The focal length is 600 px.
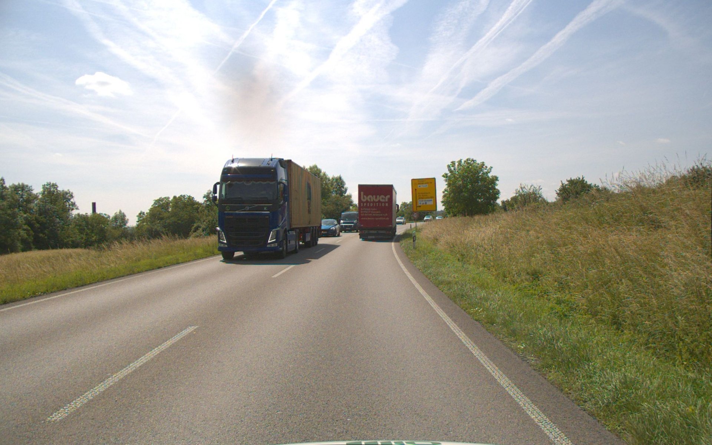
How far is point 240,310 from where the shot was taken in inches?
400

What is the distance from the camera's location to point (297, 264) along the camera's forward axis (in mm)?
20173

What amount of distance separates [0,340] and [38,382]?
2399 mm

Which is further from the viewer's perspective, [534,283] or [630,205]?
[630,205]

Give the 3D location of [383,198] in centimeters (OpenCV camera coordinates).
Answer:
(159, -139, 4310)

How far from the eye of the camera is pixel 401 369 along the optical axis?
6.11 meters

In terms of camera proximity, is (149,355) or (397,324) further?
(397,324)

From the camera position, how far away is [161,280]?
1554cm

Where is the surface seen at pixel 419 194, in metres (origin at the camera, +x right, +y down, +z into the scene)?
(5.91, -2.44, 61.73)

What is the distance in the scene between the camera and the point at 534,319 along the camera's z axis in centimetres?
864

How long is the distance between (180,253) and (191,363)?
1957 cm

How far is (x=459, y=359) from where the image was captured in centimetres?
662

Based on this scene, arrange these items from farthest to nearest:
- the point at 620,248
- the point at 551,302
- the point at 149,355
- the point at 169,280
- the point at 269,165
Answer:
the point at 269,165 → the point at 169,280 → the point at 551,302 → the point at 620,248 → the point at 149,355

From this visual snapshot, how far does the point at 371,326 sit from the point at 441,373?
2780 mm

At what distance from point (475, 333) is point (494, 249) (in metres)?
10.3

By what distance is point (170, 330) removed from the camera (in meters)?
8.20

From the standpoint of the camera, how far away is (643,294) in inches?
339

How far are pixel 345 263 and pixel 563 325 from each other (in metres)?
13.8

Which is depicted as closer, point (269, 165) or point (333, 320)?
point (333, 320)

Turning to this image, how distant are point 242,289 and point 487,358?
7.51 m

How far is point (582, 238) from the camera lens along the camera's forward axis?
39.5ft

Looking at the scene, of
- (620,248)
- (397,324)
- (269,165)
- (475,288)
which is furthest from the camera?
(269,165)

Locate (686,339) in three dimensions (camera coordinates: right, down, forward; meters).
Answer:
(3.57, 1.26, 6.58)
